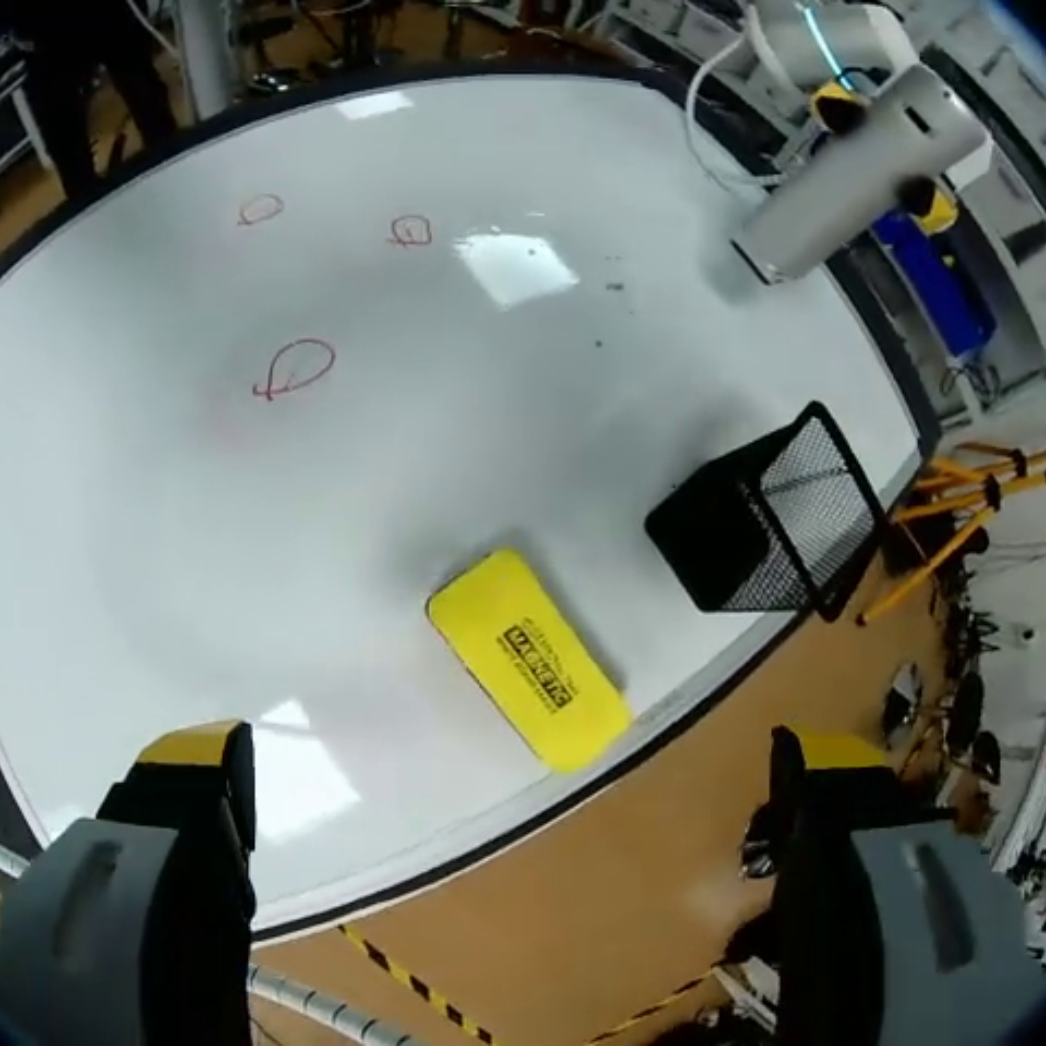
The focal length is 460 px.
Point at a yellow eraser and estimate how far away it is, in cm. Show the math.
Pixel: (493, 611)
Edge pixels: (491, 694), (572, 632)
Size in pixels = sqrt((572 - 491)**2 + (694 - 632)**2) = 102 px
Real size ~ 4.7 cm
Distance from the camera = focal length * real size / size in pixels = 460 * 4.7 / 102 = 21.2 cm
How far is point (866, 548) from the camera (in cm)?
17.7
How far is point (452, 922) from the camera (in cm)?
86.7
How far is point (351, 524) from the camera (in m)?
0.22
